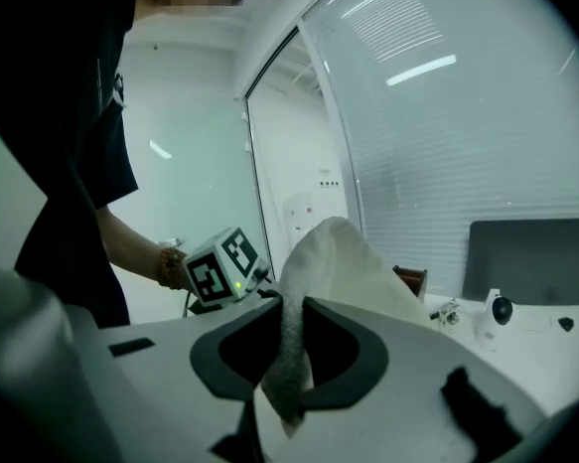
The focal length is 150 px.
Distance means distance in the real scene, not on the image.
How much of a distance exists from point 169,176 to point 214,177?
1.228ft

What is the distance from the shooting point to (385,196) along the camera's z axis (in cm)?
48.9

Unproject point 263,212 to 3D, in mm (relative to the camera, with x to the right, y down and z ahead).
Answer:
(-256, -192, 1464)

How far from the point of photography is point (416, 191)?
0.40m

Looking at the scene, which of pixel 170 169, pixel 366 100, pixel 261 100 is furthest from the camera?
pixel 261 100

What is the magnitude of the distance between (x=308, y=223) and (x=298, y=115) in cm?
148.1

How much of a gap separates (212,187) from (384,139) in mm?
1227

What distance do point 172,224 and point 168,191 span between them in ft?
0.88

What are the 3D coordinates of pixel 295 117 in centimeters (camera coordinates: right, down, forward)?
(7.9, -151.9, 170.4)

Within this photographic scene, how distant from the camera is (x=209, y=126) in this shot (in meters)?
1.08

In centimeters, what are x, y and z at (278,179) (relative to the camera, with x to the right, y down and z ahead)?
(-12.5, -59.2, 164.1)

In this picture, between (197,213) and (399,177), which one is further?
(197,213)

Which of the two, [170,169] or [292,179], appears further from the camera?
[292,179]

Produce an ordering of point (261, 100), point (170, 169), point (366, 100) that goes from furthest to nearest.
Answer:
point (261, 100) → point (170, 169) → point (366, 100)

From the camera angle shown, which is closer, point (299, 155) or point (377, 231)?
point (377, 231)

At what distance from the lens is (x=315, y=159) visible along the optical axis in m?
1.85

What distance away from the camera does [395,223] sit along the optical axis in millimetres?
481

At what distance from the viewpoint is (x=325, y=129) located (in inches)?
75.97

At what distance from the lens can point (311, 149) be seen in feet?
5.98

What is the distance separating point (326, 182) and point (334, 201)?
28.5cm

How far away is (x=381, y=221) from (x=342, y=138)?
374 millimetres

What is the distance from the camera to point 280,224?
5.486 feet

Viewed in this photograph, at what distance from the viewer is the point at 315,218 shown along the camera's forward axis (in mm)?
1789
